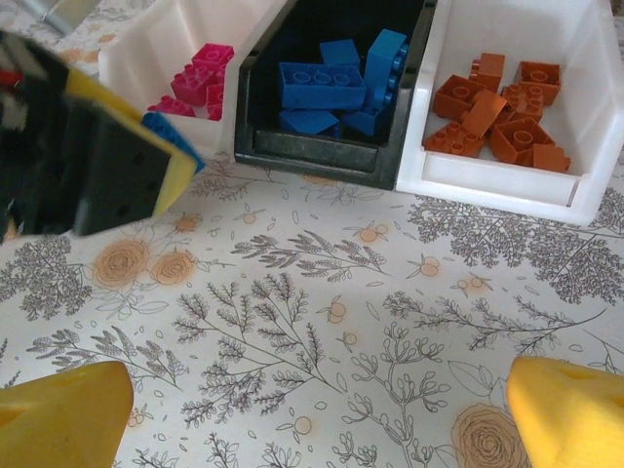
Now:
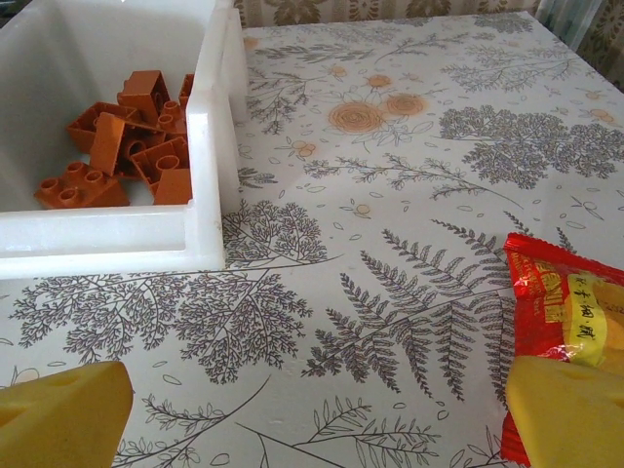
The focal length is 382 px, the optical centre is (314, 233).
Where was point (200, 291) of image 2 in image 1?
[542, 237]
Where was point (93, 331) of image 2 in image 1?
[468, 244]
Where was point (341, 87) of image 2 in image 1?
out of view
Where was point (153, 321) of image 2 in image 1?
[510, 249]
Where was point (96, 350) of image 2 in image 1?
[473, 257]
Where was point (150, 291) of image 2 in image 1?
[503, 227]
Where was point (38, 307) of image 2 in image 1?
[425, 219]
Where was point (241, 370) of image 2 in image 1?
[583, 298]
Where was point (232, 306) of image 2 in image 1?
[569, 254]
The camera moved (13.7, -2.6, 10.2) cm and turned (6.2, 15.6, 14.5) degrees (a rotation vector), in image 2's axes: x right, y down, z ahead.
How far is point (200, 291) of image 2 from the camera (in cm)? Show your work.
Match in image 1: (542, 237)
Lens distortion: small
Corrected for the turn = (542, 237) rotated by (-6.2, -15.6, -14.5) degrees = (418, 237)
Disparity in x = 418 - 200 = 218 px
Pixels from centre = 418 - 314 = 104 px
Depth = (focal length * move right - pixels from centre * move ahead) / disparity = (382 * 13.7 - 104 * 10.2) / 218 = (5233.4 - 1060.8) / 218 = 4172.6 / 218 = 19.1 cm
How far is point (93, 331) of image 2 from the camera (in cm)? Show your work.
Match in image 1: (468, 244)
Lens distortion: small
Corrected for the turn = (468, 244) rotated by (-6.2, -15.6, -14.5) degrees = (361, 259)
Disparity in x = 361 - 93 = 268 px
Pixels from centre = 361 - 314 = 47 px
Depth = (focal length * move right - pixels from centre * move ahead) / disparity = (382 * 13.7 - 47 * 10.2) / 268 = (5233.4 - 479.4) / 268 = 4754 / 268 = 17.7 cm
